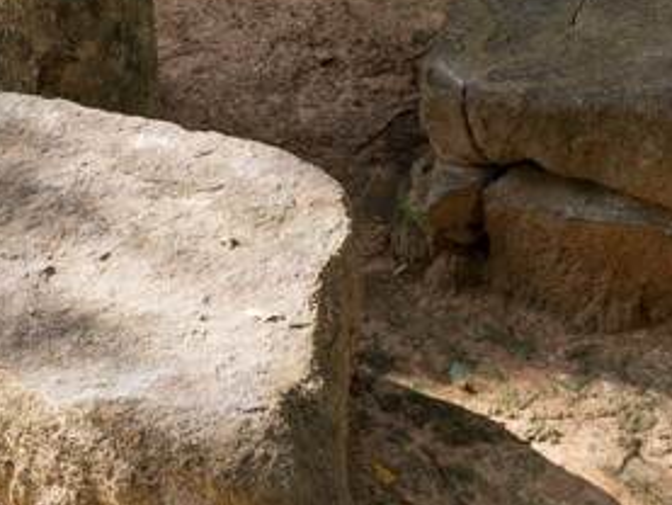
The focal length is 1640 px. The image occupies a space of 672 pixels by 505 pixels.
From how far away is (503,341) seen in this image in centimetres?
357

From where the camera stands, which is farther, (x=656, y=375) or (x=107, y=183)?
(x=656, y=375)

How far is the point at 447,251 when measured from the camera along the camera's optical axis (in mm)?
3719

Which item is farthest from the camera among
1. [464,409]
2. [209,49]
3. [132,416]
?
[209,49]

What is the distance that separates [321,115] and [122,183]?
57.9 inches

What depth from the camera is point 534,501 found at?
3.09 m

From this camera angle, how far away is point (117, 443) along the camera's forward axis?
7.61 ft

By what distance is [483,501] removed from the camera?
3068 mm

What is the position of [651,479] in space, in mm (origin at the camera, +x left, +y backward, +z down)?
(-602, -3195, 434)

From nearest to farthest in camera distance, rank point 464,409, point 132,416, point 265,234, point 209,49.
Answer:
point 132,416
point 265,234
point 464,409
point 209,49

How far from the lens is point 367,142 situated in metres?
4.19

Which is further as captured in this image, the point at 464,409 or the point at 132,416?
the point at 464,409

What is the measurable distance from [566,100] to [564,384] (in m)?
0.59

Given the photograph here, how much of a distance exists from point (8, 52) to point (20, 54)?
0.10ft

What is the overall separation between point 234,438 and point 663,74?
5.02ft

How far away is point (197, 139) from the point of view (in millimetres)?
3007

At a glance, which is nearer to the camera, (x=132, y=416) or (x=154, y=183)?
(x=132, y=416)

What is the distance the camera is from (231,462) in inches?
90.3

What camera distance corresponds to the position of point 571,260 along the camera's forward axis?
11.7 ft

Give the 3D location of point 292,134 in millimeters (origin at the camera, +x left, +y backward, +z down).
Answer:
(112, -4199, -302)

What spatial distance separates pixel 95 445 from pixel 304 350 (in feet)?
1.18

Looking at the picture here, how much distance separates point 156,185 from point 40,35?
95cm

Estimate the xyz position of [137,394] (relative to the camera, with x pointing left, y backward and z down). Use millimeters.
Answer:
(287, -2352, 205)
